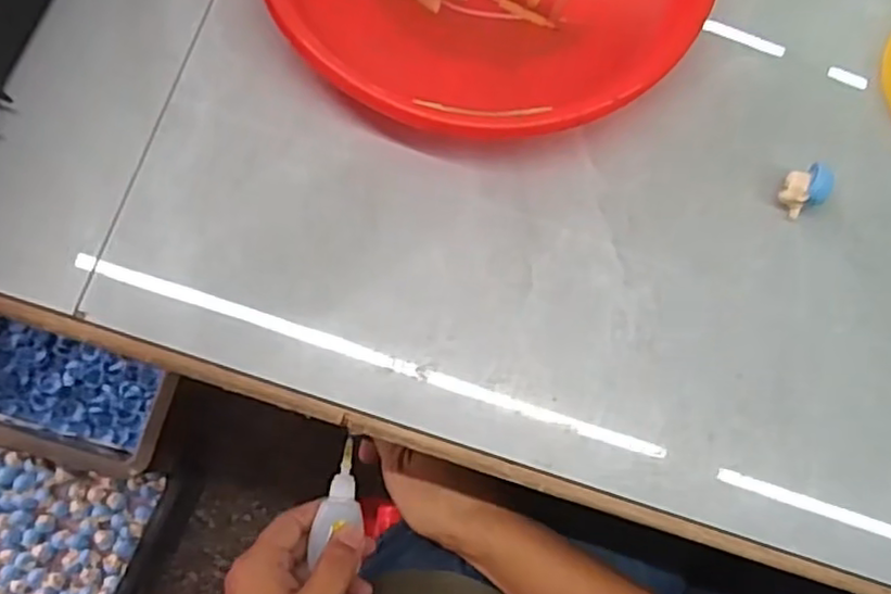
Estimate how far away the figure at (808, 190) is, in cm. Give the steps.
Endpoints: (778, 203), (832, 173)
Physical span ~ 3.5 cm
Span in pixels = sqrt((832 - 778)**2 + (203 - 173)**2) = 62 px
Focal length ~ 710 px
Depth = focal length * physical span / span in pixels = 710 * 3.5 / 62 = 40.1 cm
